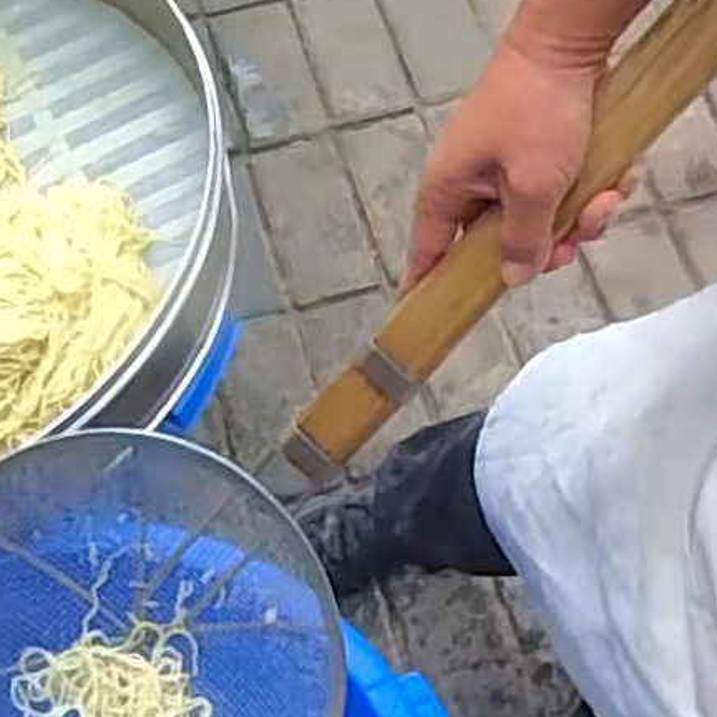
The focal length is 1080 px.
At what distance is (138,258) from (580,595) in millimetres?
407

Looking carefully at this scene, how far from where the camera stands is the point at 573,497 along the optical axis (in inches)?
26.84

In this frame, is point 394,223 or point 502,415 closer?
point 502,415

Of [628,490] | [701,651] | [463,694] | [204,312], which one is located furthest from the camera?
[463,694]

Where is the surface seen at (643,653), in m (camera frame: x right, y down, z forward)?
(0.147, 0.154, 0.581)

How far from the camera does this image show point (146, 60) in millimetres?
916

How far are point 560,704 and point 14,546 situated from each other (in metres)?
0.781

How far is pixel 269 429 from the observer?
135.0 centimetres

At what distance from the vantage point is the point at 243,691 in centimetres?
66.0

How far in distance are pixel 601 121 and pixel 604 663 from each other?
1.143ft

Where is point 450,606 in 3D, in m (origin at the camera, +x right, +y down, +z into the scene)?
(0.106, 0.293, 1.288)

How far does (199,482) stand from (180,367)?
0.214 meters

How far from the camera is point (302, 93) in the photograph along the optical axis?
5.122 feet

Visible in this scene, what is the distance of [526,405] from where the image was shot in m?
0.845

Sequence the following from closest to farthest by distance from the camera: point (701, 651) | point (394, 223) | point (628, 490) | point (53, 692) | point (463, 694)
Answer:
point (701, 651), point (628, 490), point (53, 692), point (463, 694), point (394, 223)

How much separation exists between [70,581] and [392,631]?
2.120ft

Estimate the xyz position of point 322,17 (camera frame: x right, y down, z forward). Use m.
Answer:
(-0.056, -0.512, 1.614)

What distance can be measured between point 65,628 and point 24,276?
25.5 centimetres

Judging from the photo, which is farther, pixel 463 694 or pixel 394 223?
pixel 394 223

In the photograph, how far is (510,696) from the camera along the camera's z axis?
1.246 m

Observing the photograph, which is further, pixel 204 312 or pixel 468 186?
pixel 204 312

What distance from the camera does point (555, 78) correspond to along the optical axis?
467mm

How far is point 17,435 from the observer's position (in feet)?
2.477
